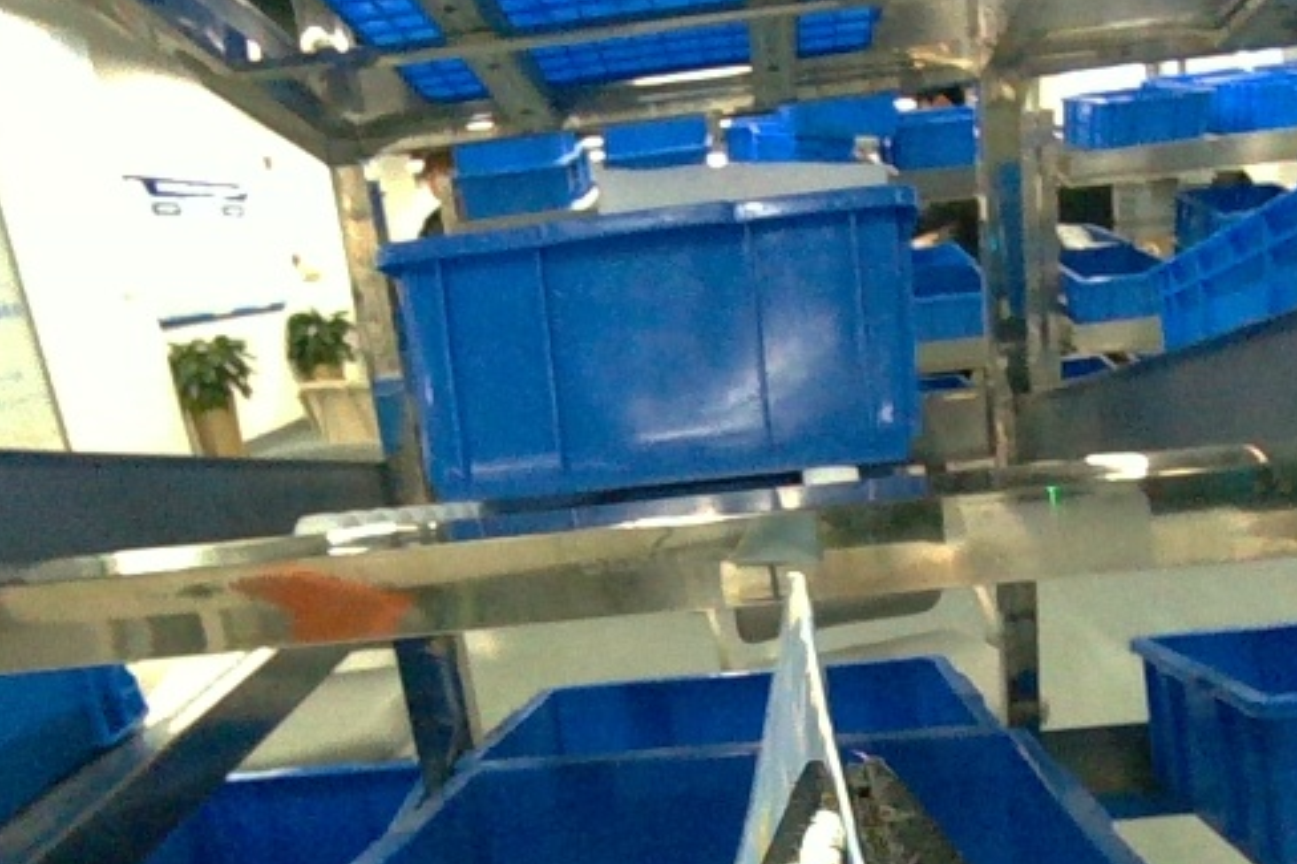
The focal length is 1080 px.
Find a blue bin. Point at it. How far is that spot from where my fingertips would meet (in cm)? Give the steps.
Where the fingertips would meet: pixel (841, 804), depth ~ 10.0 cm
Blue bin: pixel (647, 349), depth ~ 68.7 cm
Ahead = object depth - fingertip depth = 68.7 - 10.0 = 58.7 cm
Right of the fingertips ~ -7.3 cm
Down from the fingertips ~ -16.0 cm
Distance = sqrt(ahead**2 + right**2 + down**2) = sqrt(58.7**2 + (-7.3)**2 + (-16.0)**2) = 61.3 cm
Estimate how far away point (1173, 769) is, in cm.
111.0
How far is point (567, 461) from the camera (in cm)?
70.2
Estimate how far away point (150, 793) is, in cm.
72.6
